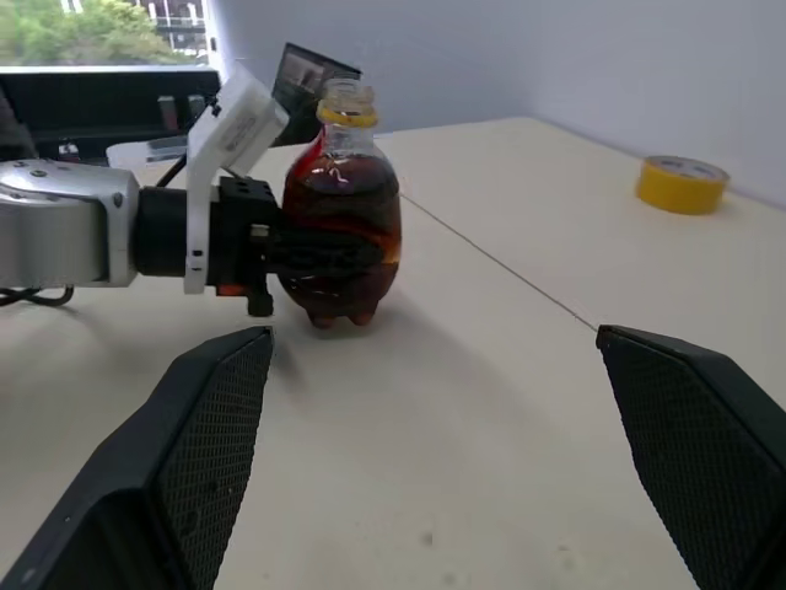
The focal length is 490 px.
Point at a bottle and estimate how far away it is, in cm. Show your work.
Position in the image: (342, 183)
Edge pixels: (283, 202), (399, 204)
Apparent size = √((399 − 283)² + (204 − 202)²) = 116 px
Physical size ≈ 6.8 cm
Distance = focal length × physical size ÷ apparent size = 490 × 6.8 ÷ 116 = 28.7 cm
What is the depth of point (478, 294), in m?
0.376
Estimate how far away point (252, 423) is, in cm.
8.9
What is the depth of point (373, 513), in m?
0.225
